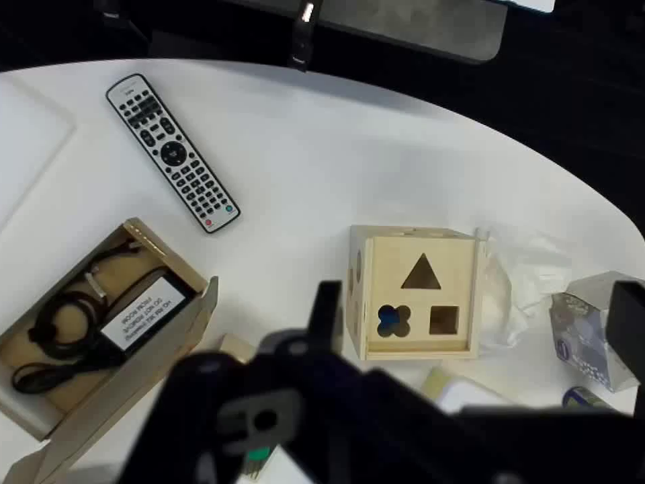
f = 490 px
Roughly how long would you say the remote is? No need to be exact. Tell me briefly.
The longest visible dimension of the remote is 21 cm.

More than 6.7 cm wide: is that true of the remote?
No

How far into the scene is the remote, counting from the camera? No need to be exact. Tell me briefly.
Relative to the camera, the remote sits at a depth of 58 cm.

